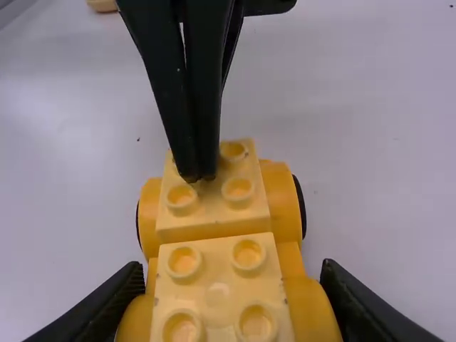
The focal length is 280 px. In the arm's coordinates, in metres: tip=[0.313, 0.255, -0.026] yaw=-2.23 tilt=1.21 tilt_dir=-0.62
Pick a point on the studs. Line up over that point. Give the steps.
Studs: at (239, 189)
Spot straight below the gripper: (230, 276)
Offset right in the picture: about 0.006 m
Offset up in the picture: about 0.016 m
Picture right, in the arm's axes = (cos(yaw), sin(yaw)) = (cos(-2.23), sin(-2.23)) = (-0.612, -0.790)
Picture up, in the arm's axes = (-sin(yaw), cos(yaw)) = (0.790, -0.612)
Move = offset right * picture right + offset up * picture up = 0.006 * (-0.612, -0.790) + 0.016 * (0.790, -0.612) = (0.009, -0.015) m
Target = tip + move = (0.313, 0.255) + (0.009, -0.015) = (0.322, 0.240) m
Distance to move = sqrt(0.009^2 + (-0.015)^2) = 0.017 m
Lined up before moving (within 0.02 m)? 0.017 < 0.02, so yes
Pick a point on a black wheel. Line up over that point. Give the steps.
Black wheel: at (301, 206)
Spot straight below the gripper: (230, 276)
Offset right in the picture: about 0.028 m
Offset up in the picture: about 0.023 m
Picture right, in the arm's axes = (cos(yaw), sin(yaw)) = (cos(-2.23), sin(-2.23)) = (-0.612, -0.790)
Picture up, in the arm's axes = (-sin(yaw), cos(yaw)) = (0.790, -0.612)
Move = offset right * picture right + offset up * picture up = 0.028 * (-0.612, -0.790) + 0.023 * (0.790, -0.612) = (0.001, -0.036) m
Target = tip + move = (0.313, 0.255) + (0.001, -0.036) = (0.314, 0.219) m
Distance to move = sqrt(0.001^2 + (-0.036)^2) = 0.036 m
Lined up before moving (within 0.02 m)? 0.036 >= 0.02, so no
